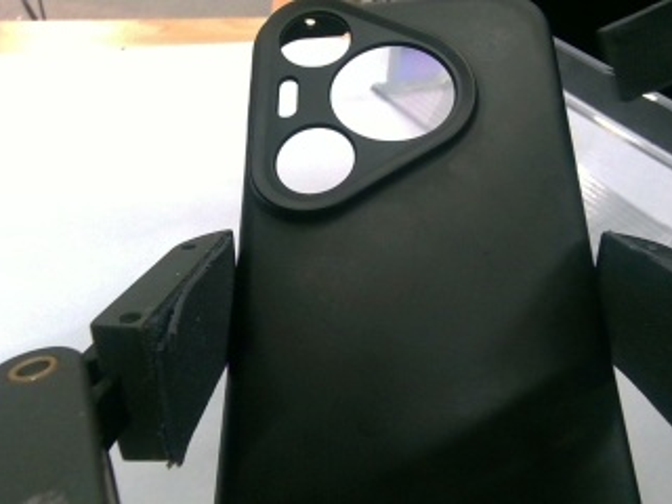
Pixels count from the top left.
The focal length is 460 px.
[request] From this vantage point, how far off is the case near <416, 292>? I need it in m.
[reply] Around 0.085m.
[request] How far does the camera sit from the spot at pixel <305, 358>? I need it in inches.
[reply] Around 3.2in.
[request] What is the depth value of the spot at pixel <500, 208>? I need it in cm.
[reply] Around 8.9cm.
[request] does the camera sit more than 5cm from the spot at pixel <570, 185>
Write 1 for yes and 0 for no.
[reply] 1
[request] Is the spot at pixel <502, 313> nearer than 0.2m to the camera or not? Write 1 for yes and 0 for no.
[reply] 1
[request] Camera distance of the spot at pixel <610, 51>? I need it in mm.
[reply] Around 131mm.
